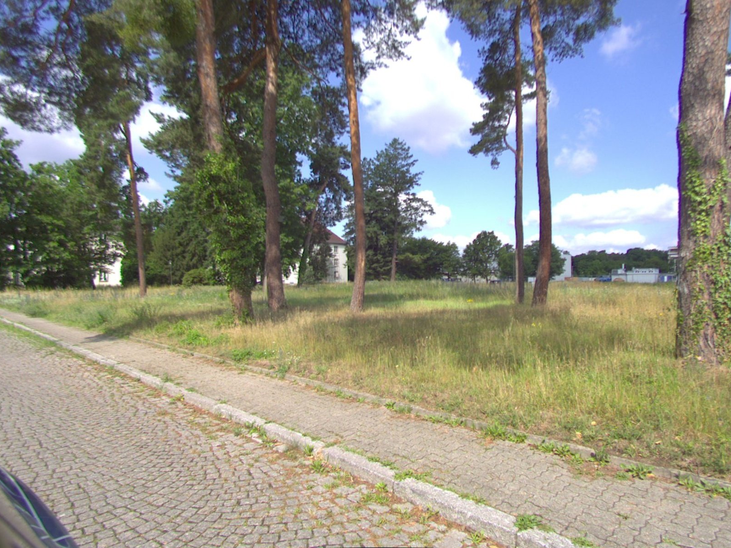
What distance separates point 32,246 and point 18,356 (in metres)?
49.3

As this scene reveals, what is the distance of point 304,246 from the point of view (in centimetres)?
5712

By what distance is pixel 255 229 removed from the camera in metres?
12.3

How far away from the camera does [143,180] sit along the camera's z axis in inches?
1602

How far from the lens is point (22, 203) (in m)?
47.2

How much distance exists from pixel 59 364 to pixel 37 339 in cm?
631

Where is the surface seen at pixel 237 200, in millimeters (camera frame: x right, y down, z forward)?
(-3258, -1820, 11770)

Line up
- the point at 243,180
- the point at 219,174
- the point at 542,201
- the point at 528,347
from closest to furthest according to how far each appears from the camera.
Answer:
the point at 528,347 → the point at 219,174 → the point at 243,180 → the point at 542,201

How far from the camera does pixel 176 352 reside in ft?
32.5

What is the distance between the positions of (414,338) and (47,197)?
6180cm

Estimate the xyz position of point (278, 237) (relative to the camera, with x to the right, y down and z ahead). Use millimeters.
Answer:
(-3543, -1440, 18836)

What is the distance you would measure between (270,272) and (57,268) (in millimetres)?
43959

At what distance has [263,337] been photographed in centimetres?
919

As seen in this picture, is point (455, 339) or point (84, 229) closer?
point (455, 339)

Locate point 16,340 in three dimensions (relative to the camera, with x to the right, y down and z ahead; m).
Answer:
(-10.13, 1.90, 13.72)

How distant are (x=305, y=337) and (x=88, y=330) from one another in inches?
396

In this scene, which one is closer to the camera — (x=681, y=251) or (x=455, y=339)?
(x=681, y=251)

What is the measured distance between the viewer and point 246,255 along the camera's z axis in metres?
12.2

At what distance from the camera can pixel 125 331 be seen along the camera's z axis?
13.3m

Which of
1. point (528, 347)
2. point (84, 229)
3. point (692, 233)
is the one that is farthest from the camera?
point (84, 229)

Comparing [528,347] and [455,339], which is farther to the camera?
[455,339]

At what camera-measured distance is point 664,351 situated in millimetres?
6141

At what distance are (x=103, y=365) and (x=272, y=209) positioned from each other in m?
10.6
